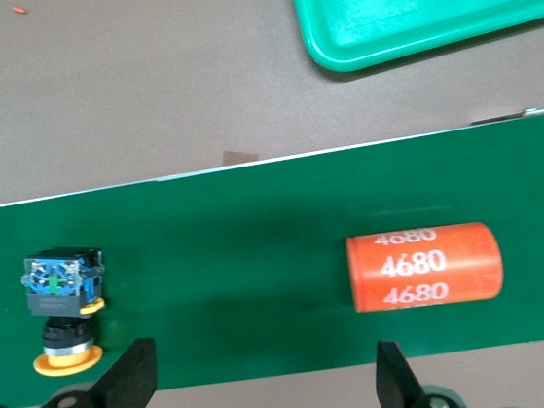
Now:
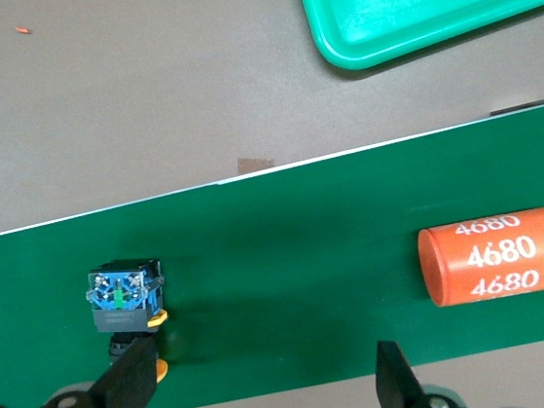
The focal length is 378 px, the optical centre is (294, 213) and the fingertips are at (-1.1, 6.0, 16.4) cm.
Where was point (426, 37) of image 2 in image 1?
[412, 45]
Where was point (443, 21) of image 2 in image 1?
[430, 31]
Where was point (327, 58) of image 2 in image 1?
[315, 59]
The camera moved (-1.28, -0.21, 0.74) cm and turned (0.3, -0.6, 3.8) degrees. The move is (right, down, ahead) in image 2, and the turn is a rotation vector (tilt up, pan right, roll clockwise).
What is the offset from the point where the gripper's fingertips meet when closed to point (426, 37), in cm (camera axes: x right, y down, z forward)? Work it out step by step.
Match in image 1: (412, 45)
Lens distortion: small
Corrected for the turn = (412, 45) rotated by (-0.3, 0.6, -3.8) degrees = (405, 39)
Shift in x = 405 - 426 = -21 px
Pixels from centre = 405 - 294 = 111 px
Depth = (focal length × move right - pixels from centre × move ahead) / shift = (378 × (-1.28) - 111 × 0.74) / (-21) = (-483.84 - 82.14) / (-21) = -565.98 / (-21) = 27.0 cm
Right of the camera ≈ 9.6 cm
Down from the camera ≈ -12.7 cm
Offset = (right, down, depth) - fingertips = (9.6, -12.7, 27.0) - (-1.1, 6.0, 16.4) = (10.7, -18.7, 10.6) cm
If I closed now, would that point be between the fingertips? no
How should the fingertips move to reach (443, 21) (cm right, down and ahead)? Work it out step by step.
Match in image 1: (430, 31)
Lens distortion: small
Corrected for the turn = (430, 31) rotated by (-0.3, 0.6, -3.8) degrees = (422, 24)
Shift in x = 422 - 443 = -21 px
Pixels from centre = 422 - 294 = 128 px
Depth = (focal length × move right - pixels from centre × move ahead) / shift = (378 × (-1.28) - 128 × 0.74) / (-21) = (-483.84 - 94.72) / (-21) = -578.56 / (-21) = 27.6 cm
Right of the camera ≈ 11.0 cm
Down from the camera ≈ -14.2 cm
Offset = (right, down, depth) - fingertips = (11.0, -14.2, 27.6) - (-1.1, 6.0, 16.4) = (12.1, -20.2, 11.2) cm
If I closed now, would that point be between the fingertips? no
